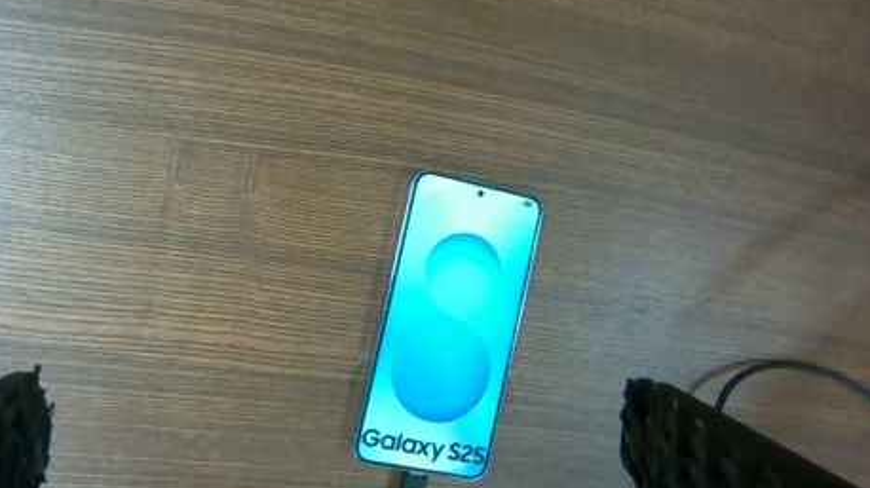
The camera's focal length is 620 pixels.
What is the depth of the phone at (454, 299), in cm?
30.7
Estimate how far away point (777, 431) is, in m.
0.354
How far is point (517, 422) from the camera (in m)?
0.323
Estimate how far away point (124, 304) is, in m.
0.287
